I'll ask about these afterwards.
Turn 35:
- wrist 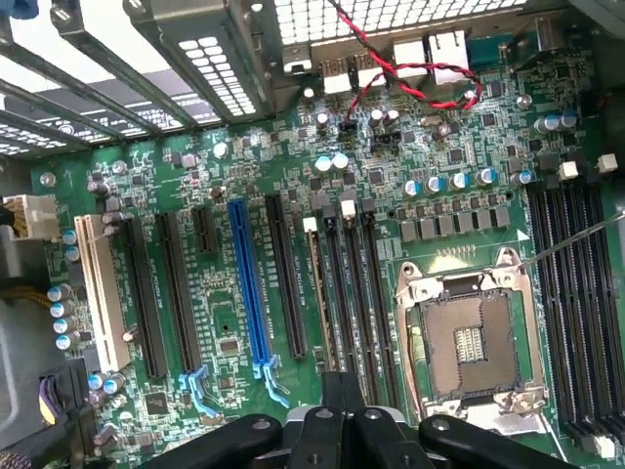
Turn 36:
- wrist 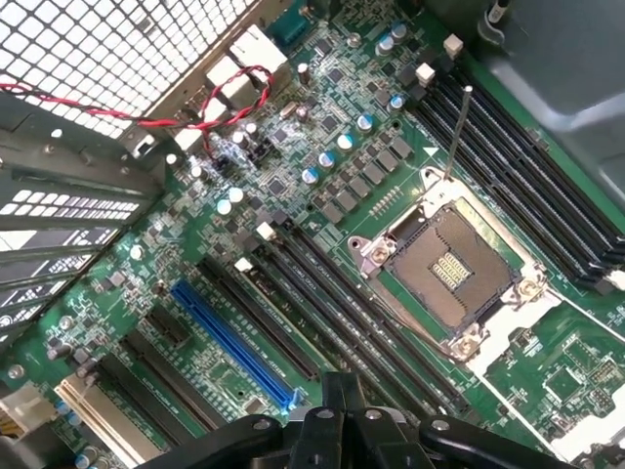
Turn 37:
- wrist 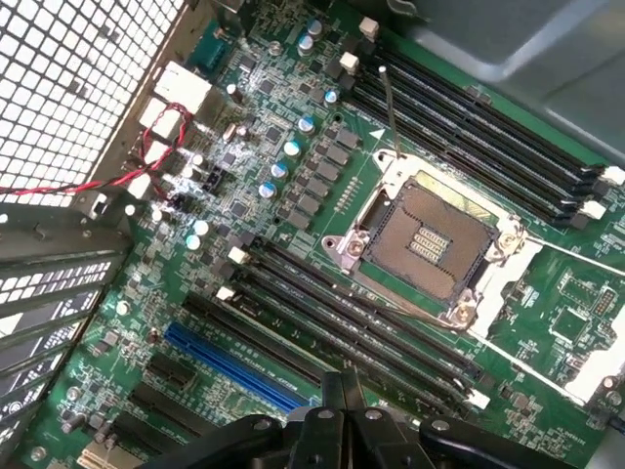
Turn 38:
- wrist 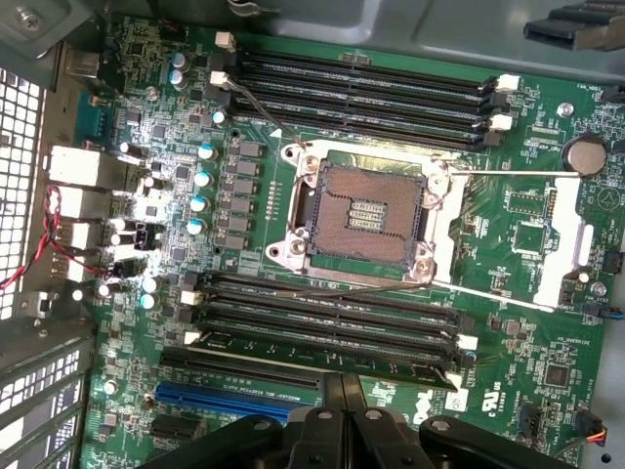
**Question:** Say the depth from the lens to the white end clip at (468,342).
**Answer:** 200 mm

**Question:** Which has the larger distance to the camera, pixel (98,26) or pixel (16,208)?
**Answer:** pixel (98,26)

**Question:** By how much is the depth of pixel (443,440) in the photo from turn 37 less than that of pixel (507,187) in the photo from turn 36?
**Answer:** 119 mm

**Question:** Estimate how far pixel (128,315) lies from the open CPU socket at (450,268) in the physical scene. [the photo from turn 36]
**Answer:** 187 mm

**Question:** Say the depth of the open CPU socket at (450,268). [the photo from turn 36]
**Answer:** 217 mm

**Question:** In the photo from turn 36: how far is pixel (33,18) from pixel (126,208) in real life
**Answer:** 105 mm

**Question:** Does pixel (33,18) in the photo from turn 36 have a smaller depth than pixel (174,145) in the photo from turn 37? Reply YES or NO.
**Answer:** YES

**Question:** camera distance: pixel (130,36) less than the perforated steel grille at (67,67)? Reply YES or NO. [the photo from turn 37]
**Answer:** NO

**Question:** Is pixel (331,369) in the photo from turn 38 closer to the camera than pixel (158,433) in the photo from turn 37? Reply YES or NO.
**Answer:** YES

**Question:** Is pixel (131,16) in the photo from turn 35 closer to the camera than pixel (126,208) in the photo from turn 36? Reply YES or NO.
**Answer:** YES

